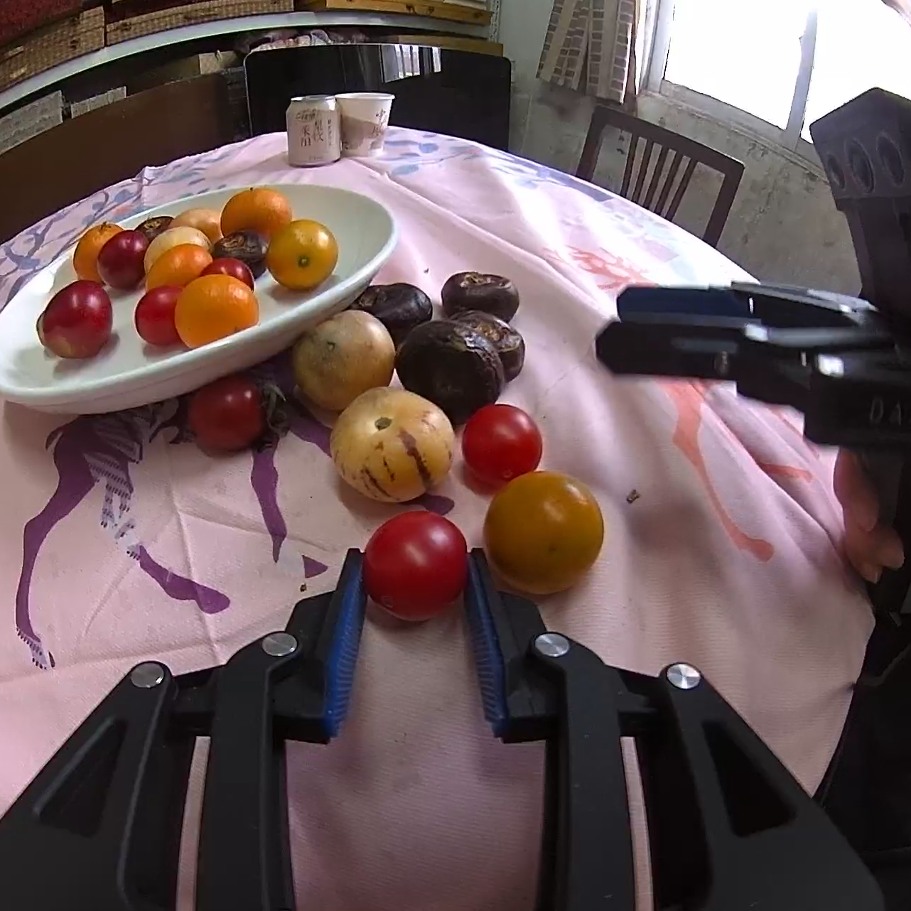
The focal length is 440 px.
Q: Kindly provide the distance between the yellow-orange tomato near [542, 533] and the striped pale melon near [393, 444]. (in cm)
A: 5
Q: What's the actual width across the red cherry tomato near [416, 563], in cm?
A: 3
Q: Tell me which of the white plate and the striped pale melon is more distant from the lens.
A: white plate
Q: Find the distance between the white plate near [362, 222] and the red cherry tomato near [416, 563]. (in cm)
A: 22
